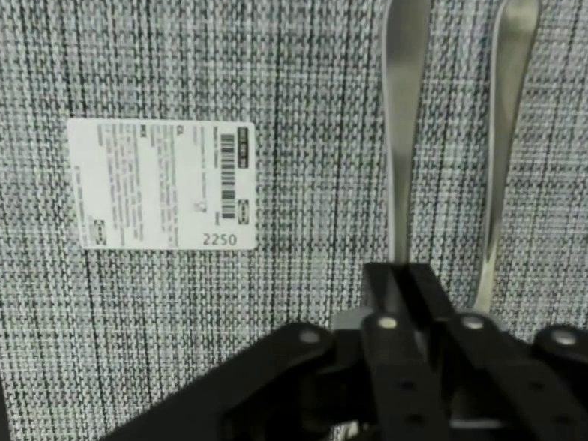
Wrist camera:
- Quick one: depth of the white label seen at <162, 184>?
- 18.6 centimeters
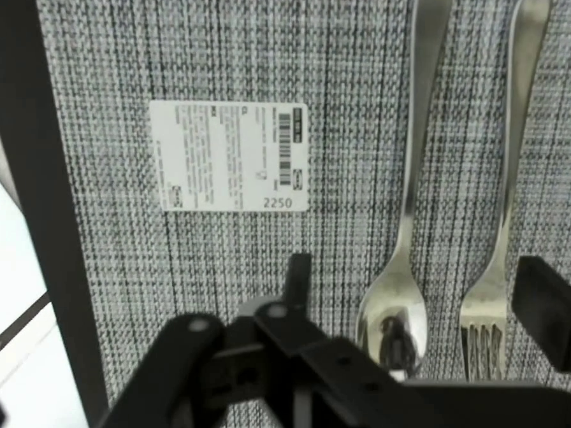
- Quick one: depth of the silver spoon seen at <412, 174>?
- 19.4 centimeters
